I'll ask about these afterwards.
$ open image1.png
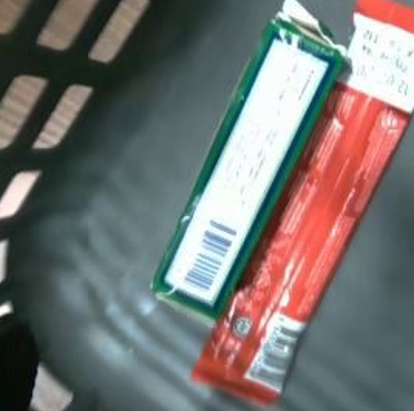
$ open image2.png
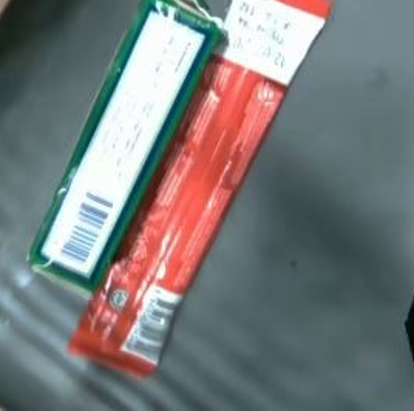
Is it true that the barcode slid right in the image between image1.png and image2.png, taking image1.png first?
no
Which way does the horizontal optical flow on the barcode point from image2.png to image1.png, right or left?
right
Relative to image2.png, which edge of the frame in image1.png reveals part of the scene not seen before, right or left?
left
